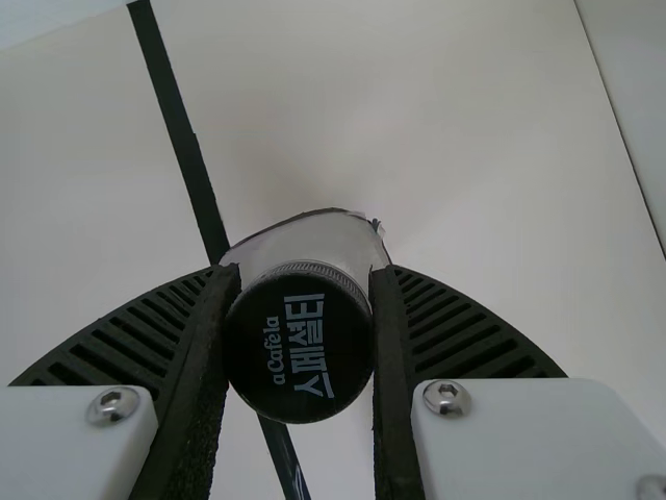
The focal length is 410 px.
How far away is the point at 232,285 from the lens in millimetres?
111

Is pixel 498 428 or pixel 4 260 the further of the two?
pixel 4 260

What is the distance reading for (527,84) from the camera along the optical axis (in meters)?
0.30

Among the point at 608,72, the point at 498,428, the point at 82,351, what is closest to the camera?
the point at 498,428

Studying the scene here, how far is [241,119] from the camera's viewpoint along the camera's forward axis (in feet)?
1.02

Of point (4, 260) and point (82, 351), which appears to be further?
point (4, 260)

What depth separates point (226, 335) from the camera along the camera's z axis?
0.10 metres

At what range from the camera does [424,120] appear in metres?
0.30

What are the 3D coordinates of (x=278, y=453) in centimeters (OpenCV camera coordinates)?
(-4.2, 15.3, 30.4)

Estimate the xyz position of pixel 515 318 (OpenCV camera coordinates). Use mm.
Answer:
(133, 50, 297)

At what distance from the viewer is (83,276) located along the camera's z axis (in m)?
0.32

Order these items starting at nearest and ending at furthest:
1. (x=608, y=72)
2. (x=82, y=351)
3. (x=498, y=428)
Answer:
(x=498, y=428) < (x=82, y=351) < (x=608, y=72)

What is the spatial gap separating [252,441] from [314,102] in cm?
25.9

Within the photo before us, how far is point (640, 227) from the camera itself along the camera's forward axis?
0.964 ft

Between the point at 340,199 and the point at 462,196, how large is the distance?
9.0 centimetres

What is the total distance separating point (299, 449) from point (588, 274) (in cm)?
24.9

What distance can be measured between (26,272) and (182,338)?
0.31m

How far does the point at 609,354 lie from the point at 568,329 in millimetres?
34

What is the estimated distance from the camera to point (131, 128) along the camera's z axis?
316 millimetres

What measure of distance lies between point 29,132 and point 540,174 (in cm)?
39.5

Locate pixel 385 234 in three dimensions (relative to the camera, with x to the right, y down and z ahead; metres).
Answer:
(0.038, -0.011, 0.303)

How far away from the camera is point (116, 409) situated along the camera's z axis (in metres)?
0.06

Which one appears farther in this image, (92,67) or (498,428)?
(92,67)
